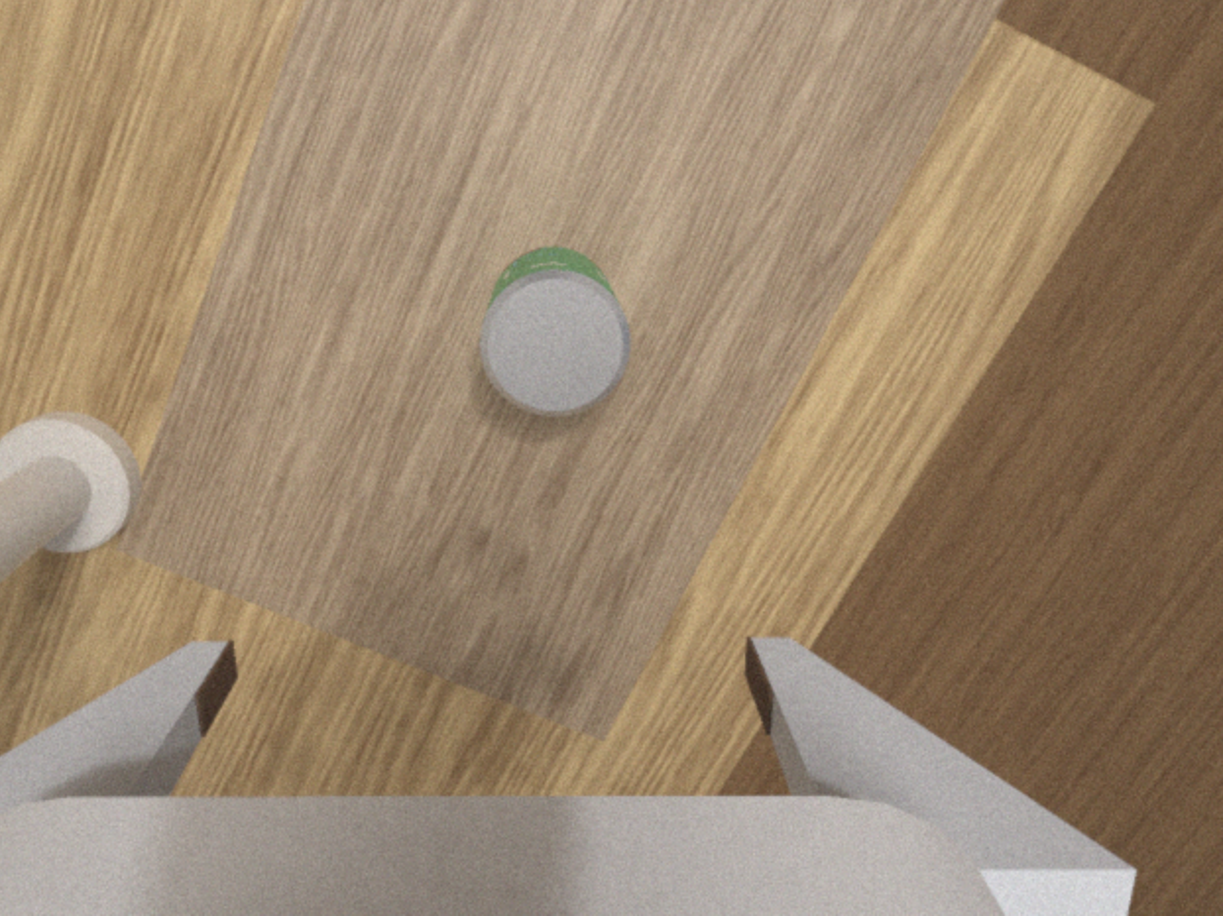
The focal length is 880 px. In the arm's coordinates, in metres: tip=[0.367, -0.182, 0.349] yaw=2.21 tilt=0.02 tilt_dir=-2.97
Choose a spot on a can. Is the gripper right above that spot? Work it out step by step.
Can: pixel (553, 333)
Going straight down, the gripper lands at: (521, 317)
Error right in the image ≈ 0.015 m
Error up in the image ≈ -0.008 m
Image right, in the arm's axes = (cos(yaw), sin(yaw)) = (cos(2.21), sin(2.21)) = (-0.597, 0.803)
Image up, in the arm's axes = (-sin(yaw), cos(yaw)) = (-0.803, -0.597)
Move = error right × image right + error up × image up = 0.015 × (-0.597, 0.803) + (-0.008) × (-0.803, -0.597) = (-0.003, 0.017) m
New position = tip + move = (0.367, -0.182) + (-0.003, 0.017) = (0.364, -0.165) m
Length of the move = √((-0.003)² + 0.017²) = 0.017 m
Lined up (within 0.02 m)? 0.017 < 0.02, so yes
